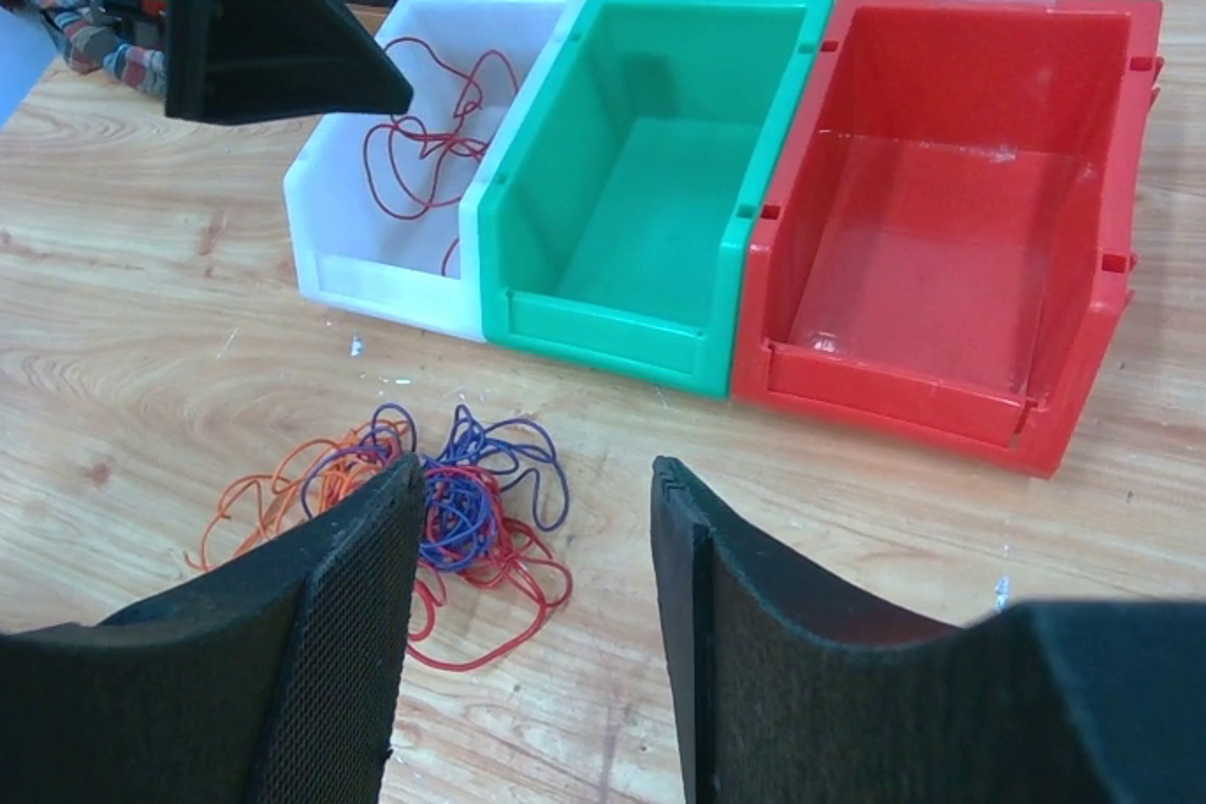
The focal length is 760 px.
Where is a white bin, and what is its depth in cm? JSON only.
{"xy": [387, 275], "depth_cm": 38.3}
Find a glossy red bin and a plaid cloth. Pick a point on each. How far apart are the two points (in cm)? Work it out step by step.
Glossy red bin: pixel (941, 259), depth ≈ 34.1 cm
Plaid cloth: pixel (92, 43), depth ≈ 62.6 cm
Difference in the image plane ≈ 61.2 cm
Depth difference = 62.6 - 34.1 = 28.5 cm
Distance = sqrt(difference in the image plane^2 + depth difference^2) = sqrt(61.2^2 + 28.5^2) = 67.5 cm
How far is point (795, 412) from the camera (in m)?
0.304
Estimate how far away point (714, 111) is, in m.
0.410
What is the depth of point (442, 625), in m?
0.337
